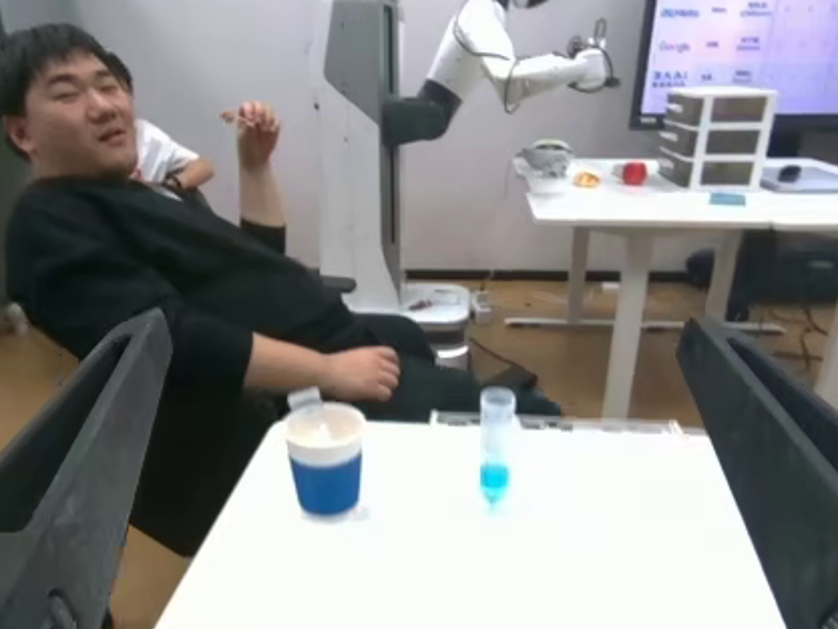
how wide is the cup @ x=324, y=425, more than 100 millimetres? -> No
Work out how long the cup @ x=324, y=425 is. -> 105 millimetres
